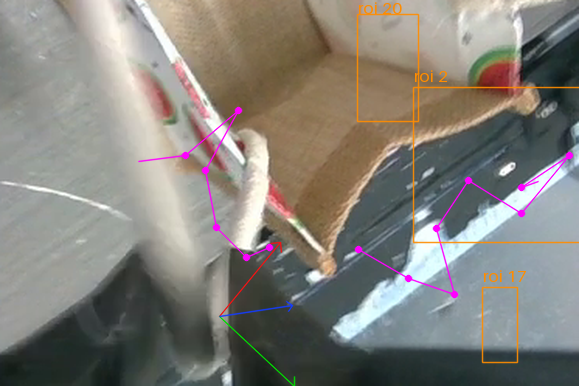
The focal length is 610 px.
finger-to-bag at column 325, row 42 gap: 26.6 cm
